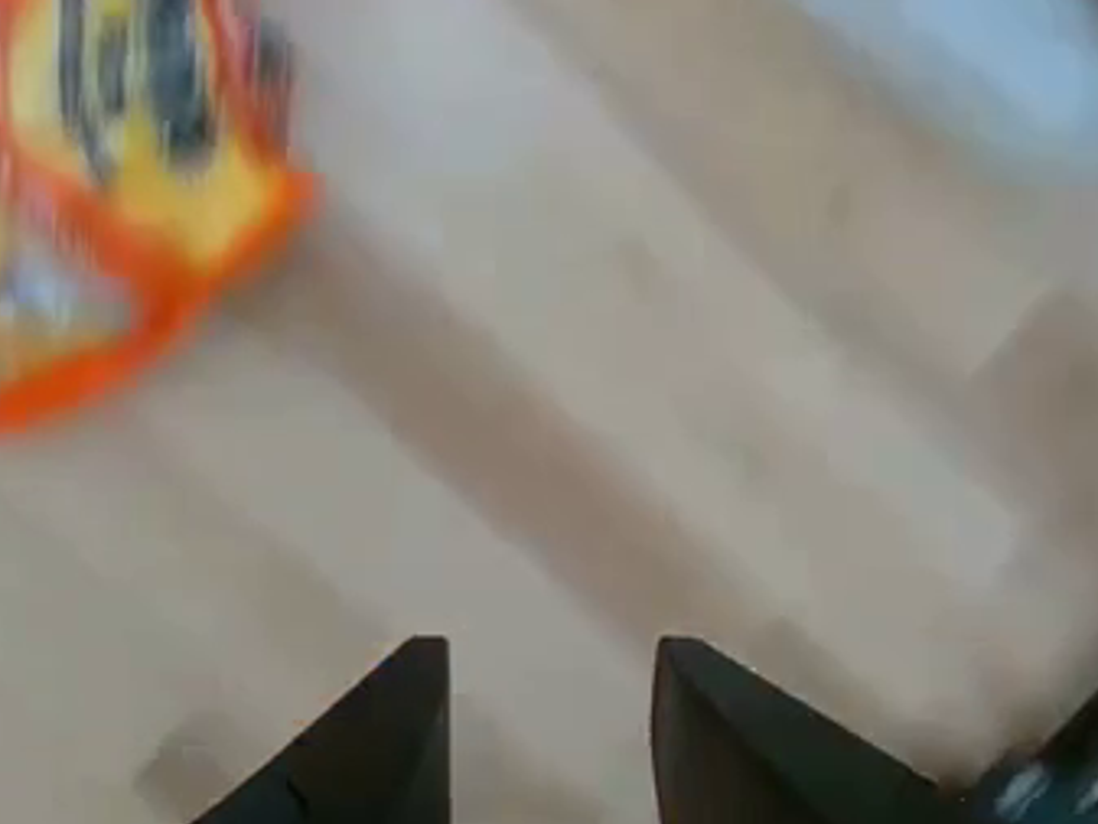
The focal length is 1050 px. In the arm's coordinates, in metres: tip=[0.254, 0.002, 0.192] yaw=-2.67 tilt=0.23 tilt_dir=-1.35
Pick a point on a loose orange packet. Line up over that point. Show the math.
Loose orange packet: at (70, 138)
Where the gripper would land: (451, 478)
Gap right in the picture: about -0.093 m
Gap up in the picture: about 0.086 m
Picture right, in the arm's axes = (cos(yaw), sin(yaw)) = (cos(-2.67), sin(-2.67)) = (-0.891, -0.454)
Picture up, in the arm's axes = (-sin(yaw), cos(yaw)) = (0.454, -0.891)
Move = gap right * picture right + gap up * picture up = -0.093 * (-0.891, -0.454) + 0.086 * (0.454, -0.891) = (0.122, -0.034) m
Target = tip + move = (0.254, 0.002) + (0.122, -0.034) = (0.376, -0.032) m
Length of the move = sqrt(0.122^2 + (-0.034)^2) = 0.127 m
Lined up before the move (within 0.02 m)? 0.127 >= 0.02, so no
